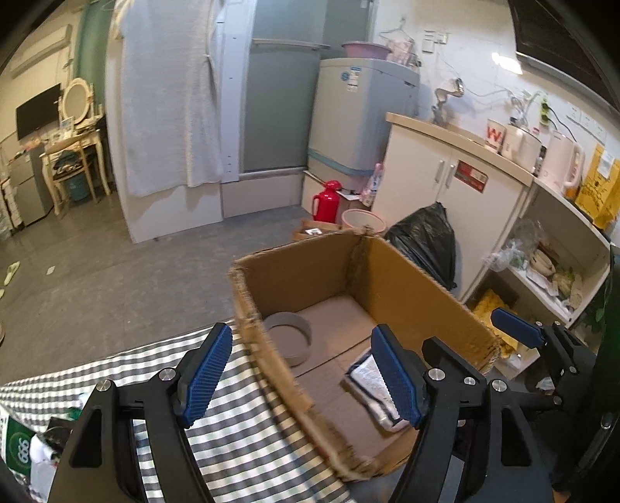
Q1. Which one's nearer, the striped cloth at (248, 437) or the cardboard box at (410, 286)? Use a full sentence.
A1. The nearer to the camera, of the striped cloth at (248, 437) and the cardboard box at (410, 286), is the striped cloth.

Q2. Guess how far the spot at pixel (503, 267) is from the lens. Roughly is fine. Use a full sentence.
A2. The camera is separated from the spot at pixel (503, 267) by 0.62 m.

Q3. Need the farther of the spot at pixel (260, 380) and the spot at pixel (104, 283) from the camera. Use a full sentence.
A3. Out of the spot at pixel (260, 380) and the spot at pixel (104, 283), the one further from the camera is the spot at pixel (104, 283).

